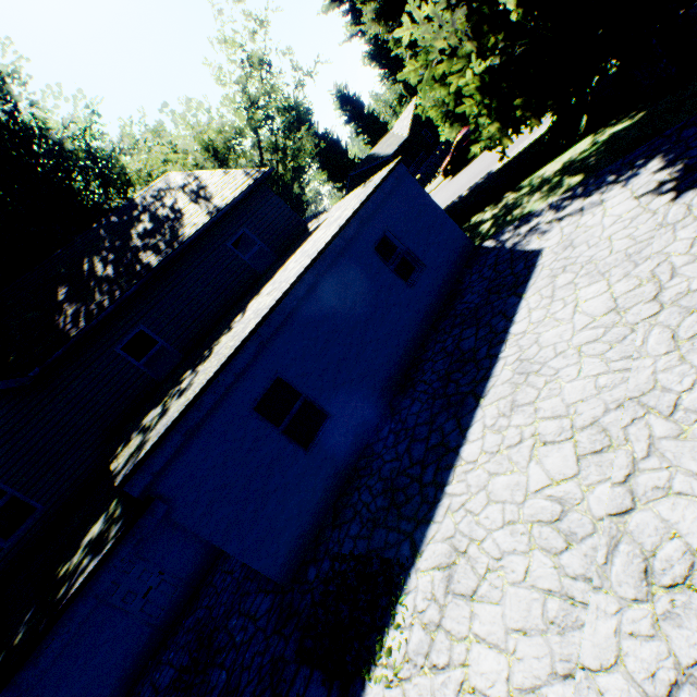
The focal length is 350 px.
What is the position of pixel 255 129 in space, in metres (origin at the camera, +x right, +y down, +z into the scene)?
(-5.43, -12.79, 20.31)

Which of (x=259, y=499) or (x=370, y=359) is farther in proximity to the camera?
(x=370, y=359)

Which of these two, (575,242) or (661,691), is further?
(575,242)

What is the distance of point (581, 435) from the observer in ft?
12.7

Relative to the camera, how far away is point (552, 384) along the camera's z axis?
468 centimetres

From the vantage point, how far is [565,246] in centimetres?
675

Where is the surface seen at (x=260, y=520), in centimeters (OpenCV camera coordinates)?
(-160, 314, 638)

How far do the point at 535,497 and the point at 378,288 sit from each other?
601cm

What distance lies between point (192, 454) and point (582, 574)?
5.66 m

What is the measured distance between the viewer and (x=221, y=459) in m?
6.29

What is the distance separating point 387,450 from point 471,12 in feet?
30.6

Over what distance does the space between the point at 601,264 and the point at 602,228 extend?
3.69ft

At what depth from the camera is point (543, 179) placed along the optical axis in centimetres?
1011

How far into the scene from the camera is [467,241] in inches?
423

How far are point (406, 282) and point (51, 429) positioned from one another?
10.2 meters

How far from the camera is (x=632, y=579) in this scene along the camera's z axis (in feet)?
8.98

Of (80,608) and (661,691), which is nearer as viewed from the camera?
(661,691)

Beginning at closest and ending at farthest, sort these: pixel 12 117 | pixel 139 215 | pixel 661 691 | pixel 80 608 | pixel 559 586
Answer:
pixel 661 691
pixel 559 586
pixel 80 608
pixel 139 215
pixel 12 117

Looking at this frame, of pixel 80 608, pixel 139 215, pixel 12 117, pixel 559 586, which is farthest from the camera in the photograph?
pixel 12 117

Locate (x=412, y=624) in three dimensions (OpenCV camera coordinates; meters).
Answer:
(0.72, 3.12, 3.94)

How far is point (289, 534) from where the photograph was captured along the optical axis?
6.55 metres

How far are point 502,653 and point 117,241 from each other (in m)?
15.9

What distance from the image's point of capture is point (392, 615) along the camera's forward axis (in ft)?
13.7
